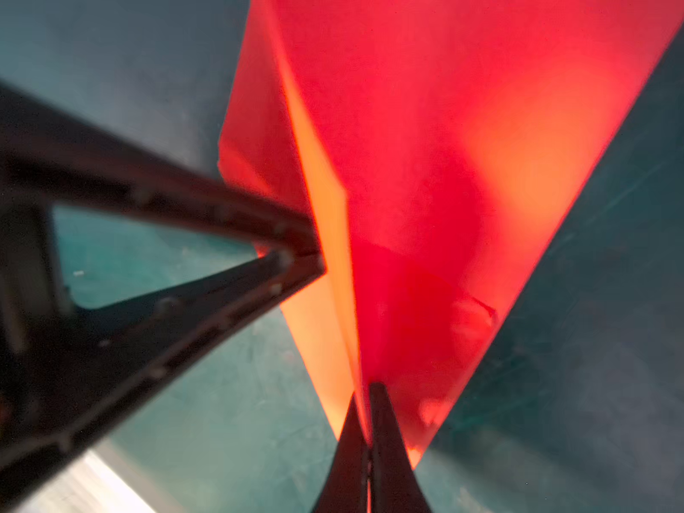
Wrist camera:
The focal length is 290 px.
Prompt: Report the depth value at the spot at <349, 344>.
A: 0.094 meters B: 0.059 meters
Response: A

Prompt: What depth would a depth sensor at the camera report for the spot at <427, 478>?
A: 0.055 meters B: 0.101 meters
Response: B

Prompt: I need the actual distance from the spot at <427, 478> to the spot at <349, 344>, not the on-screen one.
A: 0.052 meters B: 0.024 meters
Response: A

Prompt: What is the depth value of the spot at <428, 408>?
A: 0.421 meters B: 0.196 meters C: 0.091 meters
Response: C

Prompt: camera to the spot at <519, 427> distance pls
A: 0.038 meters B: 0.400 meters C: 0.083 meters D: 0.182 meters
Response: C

